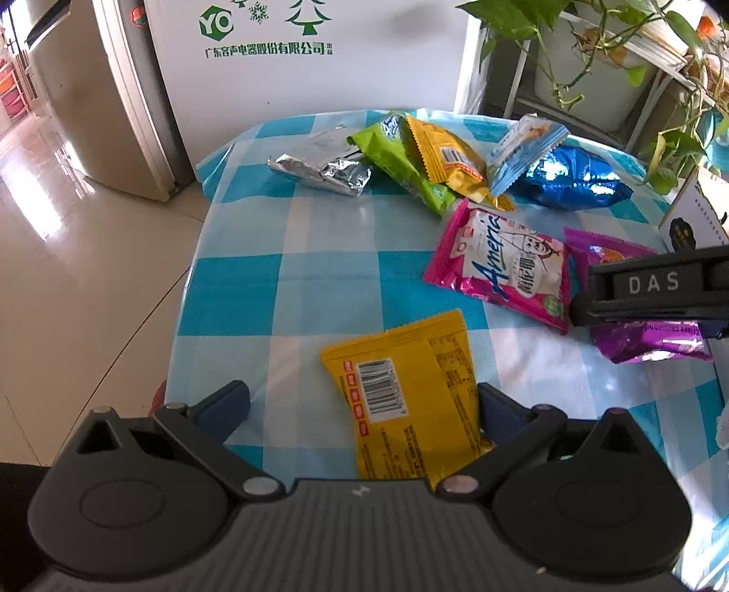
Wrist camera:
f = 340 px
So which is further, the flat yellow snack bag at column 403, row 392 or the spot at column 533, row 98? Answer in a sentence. The spot at column 533, row 98 is farther.
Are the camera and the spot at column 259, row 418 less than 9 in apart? yes
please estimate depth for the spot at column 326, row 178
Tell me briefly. Around 7.9 in.
